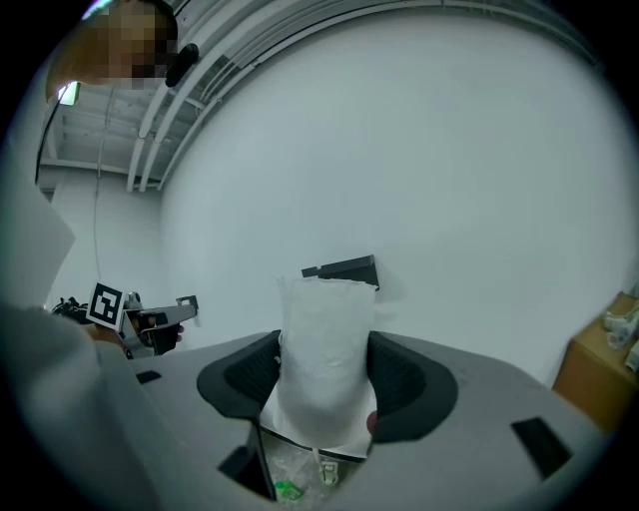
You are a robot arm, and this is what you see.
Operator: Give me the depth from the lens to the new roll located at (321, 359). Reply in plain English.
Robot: That's 7.5 centimetres.
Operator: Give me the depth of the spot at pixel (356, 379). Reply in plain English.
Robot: That's 7.8 centimetres.
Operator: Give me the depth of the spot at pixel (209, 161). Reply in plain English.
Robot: That's 77.6 centimetres.
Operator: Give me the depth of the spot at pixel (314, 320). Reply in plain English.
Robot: That's 7.8 centimetres.
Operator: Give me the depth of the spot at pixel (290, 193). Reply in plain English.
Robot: That's 49.7 centimetres.
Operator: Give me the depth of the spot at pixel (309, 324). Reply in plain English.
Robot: That's 7.8 centimetres.
